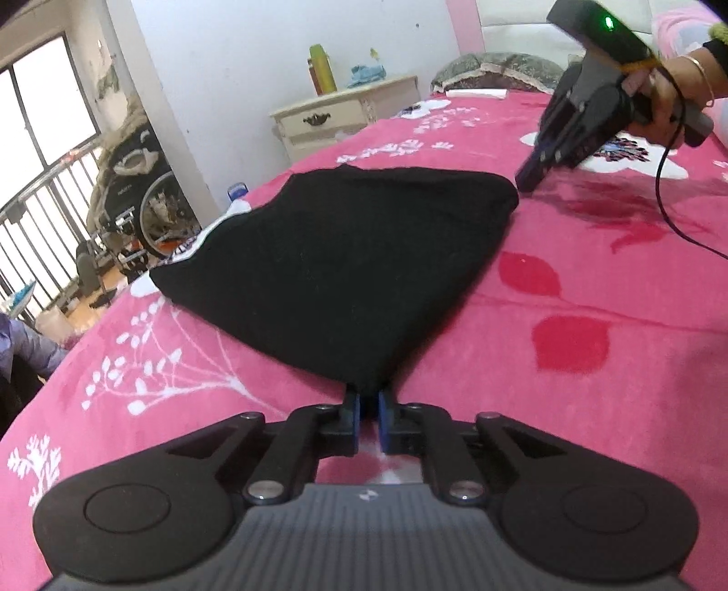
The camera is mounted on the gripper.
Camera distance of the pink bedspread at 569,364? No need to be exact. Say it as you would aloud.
fifteen centimetres
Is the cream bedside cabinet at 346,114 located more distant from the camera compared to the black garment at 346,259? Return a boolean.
true
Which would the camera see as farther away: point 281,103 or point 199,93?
point 281,103
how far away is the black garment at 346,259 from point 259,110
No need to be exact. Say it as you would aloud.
one hundred forty-three centimetres
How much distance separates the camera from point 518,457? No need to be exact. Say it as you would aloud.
seven centimetres
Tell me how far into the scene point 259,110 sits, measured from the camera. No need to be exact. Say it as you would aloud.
one hundred twenty-eight centimetres
